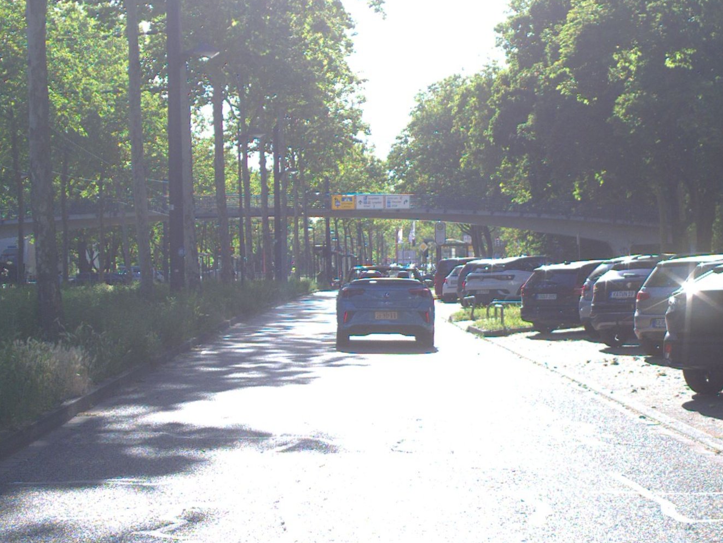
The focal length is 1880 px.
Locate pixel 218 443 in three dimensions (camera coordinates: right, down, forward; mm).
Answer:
(-1231, 1466, 16152)

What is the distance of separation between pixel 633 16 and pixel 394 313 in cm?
1203

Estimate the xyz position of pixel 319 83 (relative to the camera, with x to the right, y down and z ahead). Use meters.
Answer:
(-1.59, -7.16, 71.72)

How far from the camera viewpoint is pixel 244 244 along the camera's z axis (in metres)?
60.8

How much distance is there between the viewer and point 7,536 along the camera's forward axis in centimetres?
1057

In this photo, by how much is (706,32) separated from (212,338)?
13.0 metres

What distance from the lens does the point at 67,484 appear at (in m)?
13.1

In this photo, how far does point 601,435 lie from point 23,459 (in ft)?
17.9

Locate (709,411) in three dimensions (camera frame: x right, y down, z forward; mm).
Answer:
(3536, 1408, 19079)

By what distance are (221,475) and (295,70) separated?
194 ft

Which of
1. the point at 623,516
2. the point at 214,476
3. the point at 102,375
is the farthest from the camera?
the point at 102,375

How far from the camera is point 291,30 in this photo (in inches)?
2347

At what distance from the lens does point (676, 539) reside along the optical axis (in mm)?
10518

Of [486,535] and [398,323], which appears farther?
[398,323]

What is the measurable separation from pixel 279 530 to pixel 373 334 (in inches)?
872

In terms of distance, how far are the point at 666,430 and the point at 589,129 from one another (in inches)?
1674

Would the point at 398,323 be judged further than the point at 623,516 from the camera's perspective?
Yes

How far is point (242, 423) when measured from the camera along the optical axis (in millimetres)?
17999

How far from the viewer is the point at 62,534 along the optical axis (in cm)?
1065

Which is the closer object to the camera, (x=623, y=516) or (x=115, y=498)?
(x=623, y=516)

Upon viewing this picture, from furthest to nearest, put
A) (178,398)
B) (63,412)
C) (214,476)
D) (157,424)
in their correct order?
(178,398), (157,424), (63,412), (214,476)

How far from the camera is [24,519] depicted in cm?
1125

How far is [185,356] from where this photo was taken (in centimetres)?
2829
